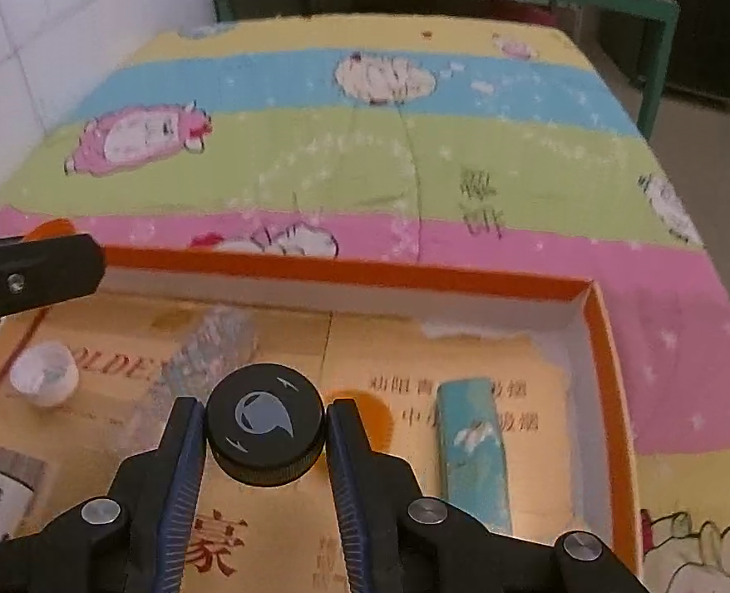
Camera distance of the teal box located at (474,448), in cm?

17.1 cm.

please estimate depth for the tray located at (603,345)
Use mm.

184 mm.

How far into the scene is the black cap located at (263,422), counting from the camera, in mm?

116 mm.

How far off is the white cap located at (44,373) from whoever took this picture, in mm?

186 mm.

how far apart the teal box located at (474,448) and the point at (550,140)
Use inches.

9.9 in.

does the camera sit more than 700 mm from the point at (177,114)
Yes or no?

No.

